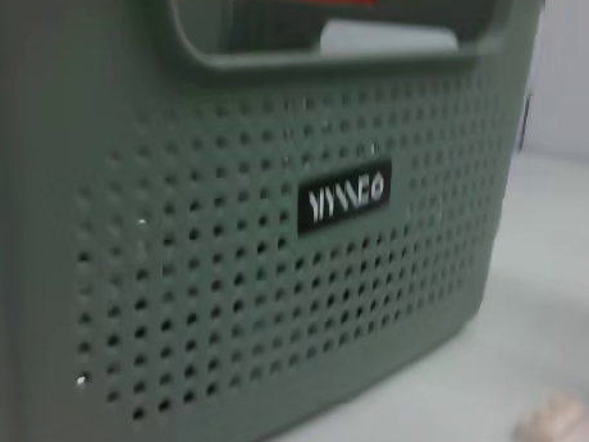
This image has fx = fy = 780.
What is the distance between the camera and the point at (x=156, y=36)? Answer in a sentence. Answer: From where the picture was taken, the point at (x=156, y=36) is about 228 mm away.
Distance of the point at (x=515, y=349) from the lens? Answer in a sentence. Answer: The point at (x=515, y=349) appears at a camera distance of 435 mm.
Which is the more faraway one, the point at (x=540, y=302) or the point at (x=476, y=132)? Answer in a sentence. Answer: Of the point at (x=540, y=302) and the point at (x=476, y=132), the one with the larger depth is the point at (x=540, y=302).
Which one is farther, camera-wise: the point at (x=270, y=255) or the point at (x=324, y=419)? Answer in a sentence. Answer: When the point at (x=270, y=255) and the point at (x=324, y=419) are compared by camera distance, the farther is the point at (x=324, y=419).
I'd like the distance from the camera to the point at (x=471, y=103). Answer in a sentence. Answer: By my estimate, the point at (x=471, y=103) is 369 mm from the camera.
If you measured straight from the point at (x=476, y=132) to the point at (x=540, y=302) with a ruler, what would you get? Answer in a sentence. Answer: The point at (x=540, y=302) lies at a distance from the point at (x=476, y=132) of about 167 mm.
